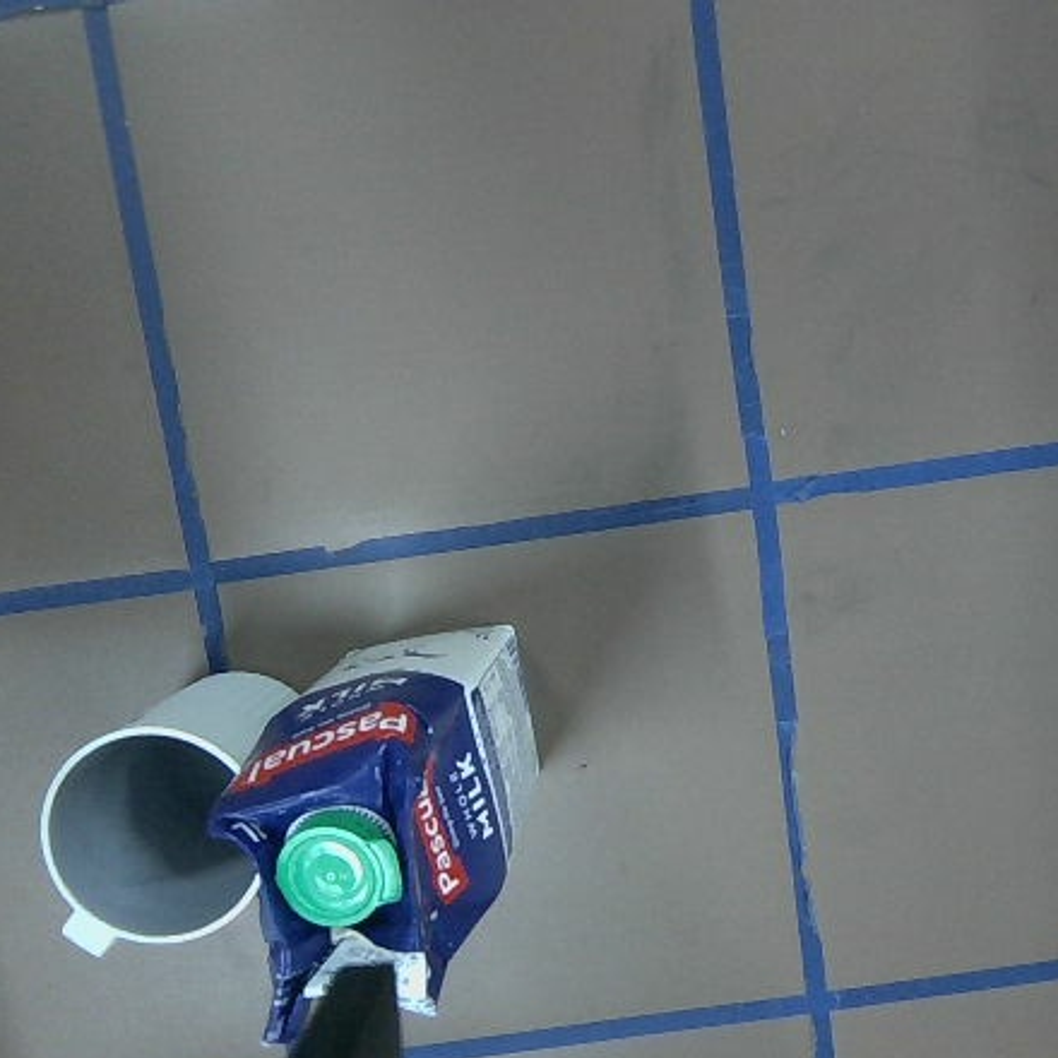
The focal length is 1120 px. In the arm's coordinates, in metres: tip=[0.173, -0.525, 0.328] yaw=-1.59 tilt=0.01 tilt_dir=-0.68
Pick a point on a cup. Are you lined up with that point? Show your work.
Cup: at (152, 842)
Where the gripper would land: (672, 633)
Error right in the picture ≈ -0.218 m
Error up in the picture ≈ -0.076 m
Picture right, in the arm's axes = (cos(yaw), sin(yaw)) = (cos(-1.59), sin(-1.59)) = (-0.019, -1.000)
Picture up, in the arm's axes = (-sin(yaw), cos(yaw)) = (1.000, -0.019)
Move = error right · picture right + error up · picture up = -0.218 · (-0.019, -1.000) + (-0.076) · (1.000, -0.019) = (-0.072, 0.219) m
New position = tip + move = (0.173, -0.525) + (-0.072, 0.219) = (0.101, -0.306) m
Distance to move = √((-0.072)² + 0.219²) = 0.231 m
Lined up (within 0.02 m)? 0.231 ≥ 0.02, so no
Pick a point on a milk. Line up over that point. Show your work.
Milk: at (383, 828)
Where the gripper would land: (672, 633)
Error right in the picture ≈ -0.087 m
Error up in the picture ≈ -0.026 m
Picture right, in the arm's axes = (cos(yaw), sin(yaw)) = (cos(-1.59), sin(-1.59)) = (-0.019, -1.000)
Picture up, in the arm's axes = (-sin(yaw), cos(yaw)) = (1.000, -0.019)
Move = error right · picture right + error up · picture up = -0.087 · (-0.019, -1.000) + (-0.026) · (1.000, -0.019) = (-0.024, 0.087) m
New position = tip + move = (0.173, -0.525) + (-0.024, 0.087) = (0.149, -0.438) m
Distance to move = √((-0.024)² + 0.087²) = 0.090 m
Lined up before moving (within 0.02 m)? 0.090 ≥ 0.02, so no
